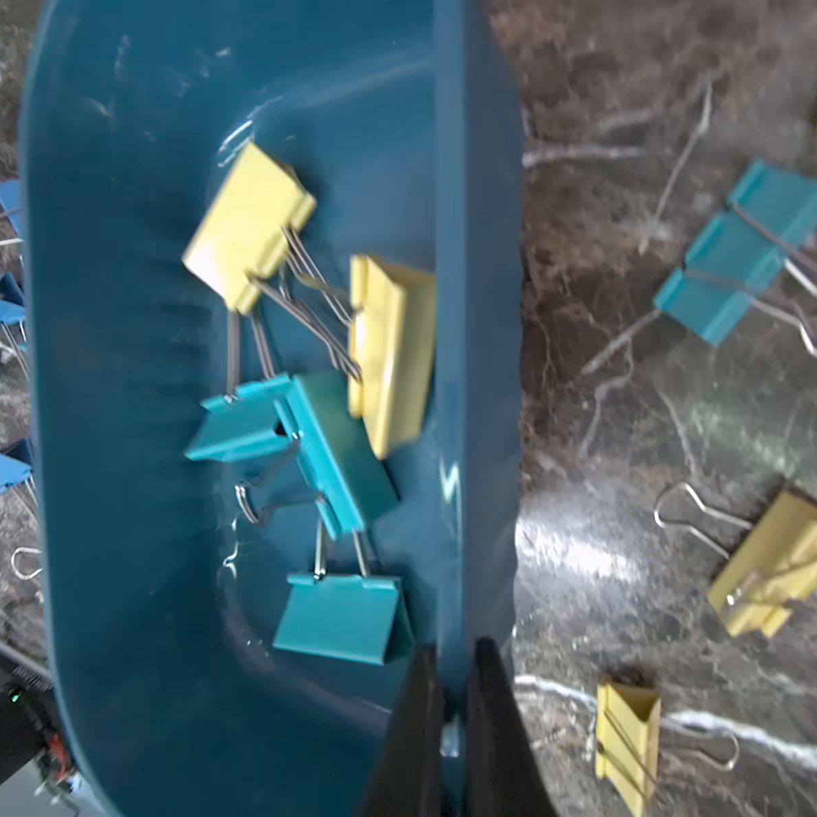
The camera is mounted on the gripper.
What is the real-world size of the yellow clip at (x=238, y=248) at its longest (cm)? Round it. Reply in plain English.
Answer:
It comes to about 5 centimetres.
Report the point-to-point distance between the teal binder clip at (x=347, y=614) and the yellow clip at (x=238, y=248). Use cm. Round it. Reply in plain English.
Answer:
I'd say 13 centimetres.
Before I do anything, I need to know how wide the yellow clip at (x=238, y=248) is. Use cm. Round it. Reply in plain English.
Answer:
Close to 3 centimetres.
